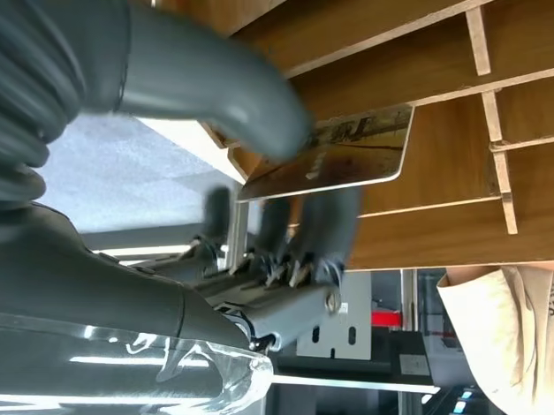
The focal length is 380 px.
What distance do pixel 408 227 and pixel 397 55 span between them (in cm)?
8.2

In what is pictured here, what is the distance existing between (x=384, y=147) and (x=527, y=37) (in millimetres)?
53

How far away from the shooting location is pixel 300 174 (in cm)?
11.2

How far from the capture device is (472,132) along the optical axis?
0.148m

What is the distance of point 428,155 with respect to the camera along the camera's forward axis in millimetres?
155

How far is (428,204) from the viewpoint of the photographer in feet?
0.486

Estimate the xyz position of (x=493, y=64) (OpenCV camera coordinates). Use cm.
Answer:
(6.2, -4.1, 10.6)

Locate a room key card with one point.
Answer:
[331, 154]

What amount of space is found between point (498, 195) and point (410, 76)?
57 mm

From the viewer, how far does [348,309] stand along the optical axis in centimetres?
100.7

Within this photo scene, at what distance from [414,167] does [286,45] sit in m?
0.074

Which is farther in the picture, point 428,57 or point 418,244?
point 418,244

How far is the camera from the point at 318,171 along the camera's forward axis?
0.109 m

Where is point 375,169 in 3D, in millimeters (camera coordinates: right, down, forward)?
(26, -10, 98)

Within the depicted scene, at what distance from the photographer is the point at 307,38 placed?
116mm

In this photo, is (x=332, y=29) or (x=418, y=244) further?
(x=418, y=244)

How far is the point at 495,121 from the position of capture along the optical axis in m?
0.116
